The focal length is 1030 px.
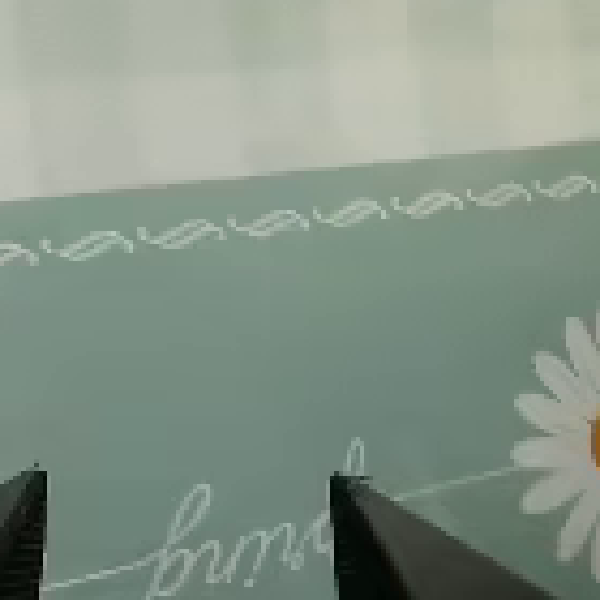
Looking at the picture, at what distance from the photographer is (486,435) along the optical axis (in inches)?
16.51

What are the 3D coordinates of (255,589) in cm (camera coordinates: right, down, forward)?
(-1.6, 10.4, 36.7)

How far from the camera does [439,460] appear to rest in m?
0.408

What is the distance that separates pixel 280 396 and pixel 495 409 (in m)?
0.096

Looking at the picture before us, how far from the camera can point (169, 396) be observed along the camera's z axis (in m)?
0.359

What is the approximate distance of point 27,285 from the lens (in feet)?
1.110

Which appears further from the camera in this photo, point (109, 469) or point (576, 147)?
point (576, 147)

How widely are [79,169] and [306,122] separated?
91 mm

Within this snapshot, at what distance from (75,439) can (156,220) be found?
82mm

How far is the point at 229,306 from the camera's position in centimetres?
37.2

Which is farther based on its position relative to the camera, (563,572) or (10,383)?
(563,572)

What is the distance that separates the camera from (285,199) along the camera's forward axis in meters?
0.386

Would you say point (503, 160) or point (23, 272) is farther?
point (503, 160)

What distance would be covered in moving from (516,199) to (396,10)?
9.1cm

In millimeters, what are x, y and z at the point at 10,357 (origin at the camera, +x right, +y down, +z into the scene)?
(-96, 19, 334)

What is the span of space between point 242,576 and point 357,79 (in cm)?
19.2

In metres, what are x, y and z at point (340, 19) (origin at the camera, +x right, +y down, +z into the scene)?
(0.015, -0.107, 0.401)

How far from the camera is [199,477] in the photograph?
1.184ft

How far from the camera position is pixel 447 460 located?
1.345ft

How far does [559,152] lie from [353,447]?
157 mm

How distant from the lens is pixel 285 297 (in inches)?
15.06
